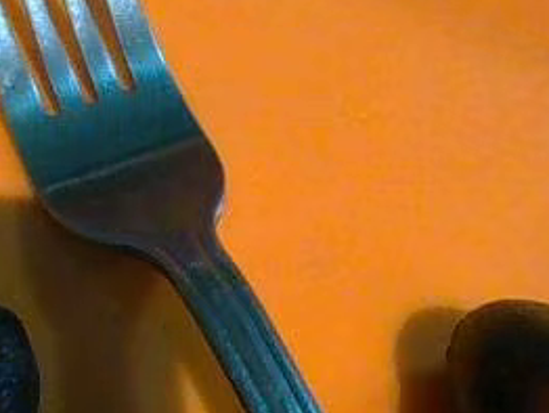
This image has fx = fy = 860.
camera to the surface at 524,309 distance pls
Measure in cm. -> Approximately 9.9 centimeters.
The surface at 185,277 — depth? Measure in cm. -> Estimated at 10.3 centimeters.
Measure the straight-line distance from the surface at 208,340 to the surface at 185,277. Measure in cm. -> ~0.9 centimeters
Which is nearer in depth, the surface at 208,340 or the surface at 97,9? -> The closer one is the surface at 208,340.
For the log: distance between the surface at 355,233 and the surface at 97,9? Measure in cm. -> ~5.1 centimeters
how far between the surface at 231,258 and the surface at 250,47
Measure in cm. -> Just about 3.5 centimeters.
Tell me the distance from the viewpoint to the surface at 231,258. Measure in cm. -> Roughly 11.2 centimeters from the viewpoint.
